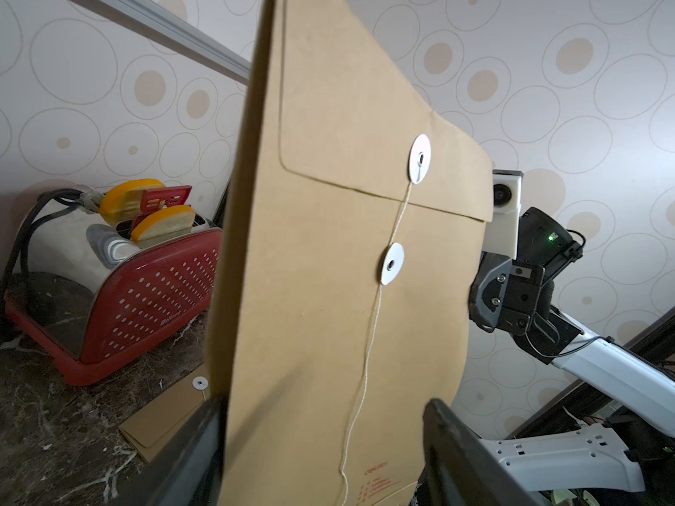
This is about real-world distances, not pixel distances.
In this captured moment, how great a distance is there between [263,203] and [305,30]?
43 mm

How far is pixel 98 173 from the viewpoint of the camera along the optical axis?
48.0 cm

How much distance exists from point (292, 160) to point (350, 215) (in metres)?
0.037

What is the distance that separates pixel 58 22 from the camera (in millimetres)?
332

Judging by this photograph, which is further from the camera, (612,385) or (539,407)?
(539,407)

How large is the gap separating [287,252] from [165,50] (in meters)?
0.565

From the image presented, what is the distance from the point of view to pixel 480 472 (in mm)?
66

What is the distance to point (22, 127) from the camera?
1.173 feet

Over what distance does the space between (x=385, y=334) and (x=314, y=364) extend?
0.185 feet

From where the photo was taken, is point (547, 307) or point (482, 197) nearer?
point (482, 197)

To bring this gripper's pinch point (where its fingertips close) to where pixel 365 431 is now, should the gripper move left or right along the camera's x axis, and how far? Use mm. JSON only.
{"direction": "right", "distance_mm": 21}

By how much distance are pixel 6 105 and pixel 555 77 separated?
91.0 centimetres

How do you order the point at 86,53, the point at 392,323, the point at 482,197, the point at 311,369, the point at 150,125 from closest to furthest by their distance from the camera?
the point at 311,369 → the point at 392,323 → the point at 482,197 → the point at 86,53 → the point at 150,125

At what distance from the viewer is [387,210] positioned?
13.1 centimetres

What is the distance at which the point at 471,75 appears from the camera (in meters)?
0.636

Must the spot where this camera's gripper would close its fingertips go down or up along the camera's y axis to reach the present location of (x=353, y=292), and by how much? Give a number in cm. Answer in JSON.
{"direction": "up", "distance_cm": 3.4}

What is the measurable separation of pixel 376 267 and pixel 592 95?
72.6 cm

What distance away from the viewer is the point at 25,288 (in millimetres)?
357

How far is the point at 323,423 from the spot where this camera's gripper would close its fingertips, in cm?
4.1

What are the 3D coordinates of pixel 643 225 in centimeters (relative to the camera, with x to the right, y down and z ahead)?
(61.9, -5.2, 60.8)

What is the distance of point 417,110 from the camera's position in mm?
135

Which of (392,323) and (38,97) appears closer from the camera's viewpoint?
(392,323)

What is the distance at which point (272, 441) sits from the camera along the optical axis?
10.0 cm

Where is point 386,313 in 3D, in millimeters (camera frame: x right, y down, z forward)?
(26, 31, 154)

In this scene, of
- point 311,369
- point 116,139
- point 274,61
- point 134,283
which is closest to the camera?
point 274,61

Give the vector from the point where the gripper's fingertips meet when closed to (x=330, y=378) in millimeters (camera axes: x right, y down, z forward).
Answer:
(2, 2, 31)

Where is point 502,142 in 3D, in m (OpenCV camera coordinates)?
(0.362, -0.229, 0.645)
